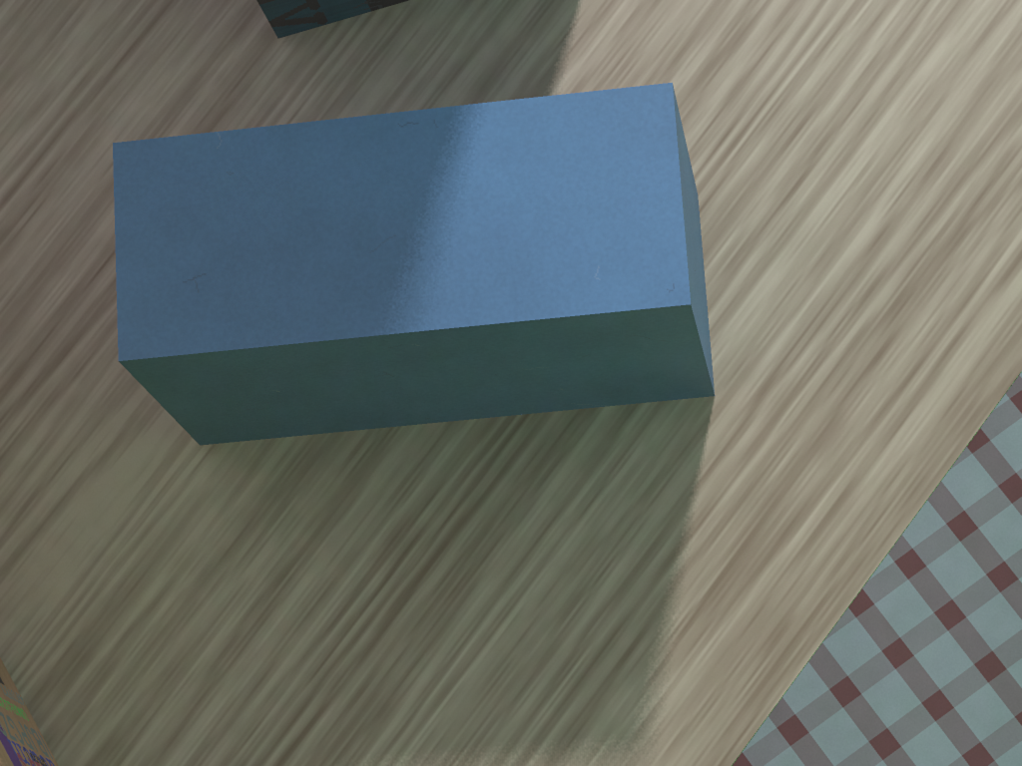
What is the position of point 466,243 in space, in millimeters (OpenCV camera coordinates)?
(-7, -22, 471)

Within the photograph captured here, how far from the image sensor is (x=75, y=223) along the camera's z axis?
542 mm

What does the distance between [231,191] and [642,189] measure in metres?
0.07

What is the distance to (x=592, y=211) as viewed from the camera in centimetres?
47.0

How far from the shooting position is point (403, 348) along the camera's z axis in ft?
1.56

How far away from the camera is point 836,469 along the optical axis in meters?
0.51

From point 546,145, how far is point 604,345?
0.114 feet

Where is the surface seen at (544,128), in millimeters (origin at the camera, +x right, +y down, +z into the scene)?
(5, -41, 474)

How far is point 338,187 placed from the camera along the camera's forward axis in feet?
1.56

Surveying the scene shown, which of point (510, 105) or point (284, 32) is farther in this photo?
point (284, 32)

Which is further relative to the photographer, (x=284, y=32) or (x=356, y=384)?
(x=284, y=32)

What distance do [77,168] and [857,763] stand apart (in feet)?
2.56

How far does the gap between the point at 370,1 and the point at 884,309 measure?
110mm

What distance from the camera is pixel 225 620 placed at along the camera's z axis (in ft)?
1.70

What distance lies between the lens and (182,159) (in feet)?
1.58

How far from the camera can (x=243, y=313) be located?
47.3 cm

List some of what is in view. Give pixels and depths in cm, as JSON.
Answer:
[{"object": "block", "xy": [414, 266], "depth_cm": 47.1}]
